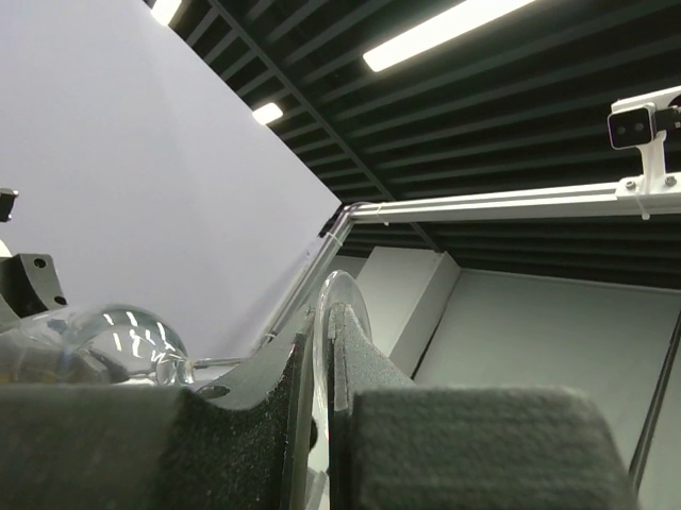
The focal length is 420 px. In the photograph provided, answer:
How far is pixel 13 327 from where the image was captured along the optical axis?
23.1 cm

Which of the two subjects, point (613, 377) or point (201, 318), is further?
point (613, 377)

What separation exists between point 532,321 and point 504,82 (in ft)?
6.074

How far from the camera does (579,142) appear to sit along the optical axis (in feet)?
6.703

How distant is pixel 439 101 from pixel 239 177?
1668 millimetres

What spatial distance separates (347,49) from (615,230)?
1.852 m

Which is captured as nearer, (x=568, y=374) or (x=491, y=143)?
(x=491, y=143)

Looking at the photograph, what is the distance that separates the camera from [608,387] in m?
2.500

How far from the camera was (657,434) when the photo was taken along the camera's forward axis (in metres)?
2.222

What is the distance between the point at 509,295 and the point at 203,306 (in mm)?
2975

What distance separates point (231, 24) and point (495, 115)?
1.523m

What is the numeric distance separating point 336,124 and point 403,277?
1.587 meters

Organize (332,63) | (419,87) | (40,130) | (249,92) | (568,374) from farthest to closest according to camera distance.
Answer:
(249,92) → (568,374) → (332,63) → (419,87) → (40,130)

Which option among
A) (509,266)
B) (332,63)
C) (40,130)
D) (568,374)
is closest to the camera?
(40,130)

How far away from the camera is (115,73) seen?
27.63 inches

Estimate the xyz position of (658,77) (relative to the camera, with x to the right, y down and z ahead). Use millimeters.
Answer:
(1171, -686, 1541)

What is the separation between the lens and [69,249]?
2.266ft

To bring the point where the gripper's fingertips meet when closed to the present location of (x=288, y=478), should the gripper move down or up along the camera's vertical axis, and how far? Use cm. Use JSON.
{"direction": "down", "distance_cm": 1.7}

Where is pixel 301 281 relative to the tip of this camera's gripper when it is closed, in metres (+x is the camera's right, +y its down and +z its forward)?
(-0.087, 0.026, 0.769)

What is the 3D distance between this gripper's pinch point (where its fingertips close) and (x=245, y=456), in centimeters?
10.0

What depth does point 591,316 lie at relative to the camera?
2.807 metres

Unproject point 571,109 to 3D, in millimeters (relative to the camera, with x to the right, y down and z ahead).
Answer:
(1056, -700, 1918)

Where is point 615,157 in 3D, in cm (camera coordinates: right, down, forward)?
(129.7, -49.3, 197.5)

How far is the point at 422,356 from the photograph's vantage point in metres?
3.535

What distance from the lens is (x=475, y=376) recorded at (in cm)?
311.0

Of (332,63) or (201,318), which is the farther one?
(332,63)

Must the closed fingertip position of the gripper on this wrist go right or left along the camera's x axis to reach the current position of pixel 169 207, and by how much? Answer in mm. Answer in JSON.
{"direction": "left", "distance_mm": 316}
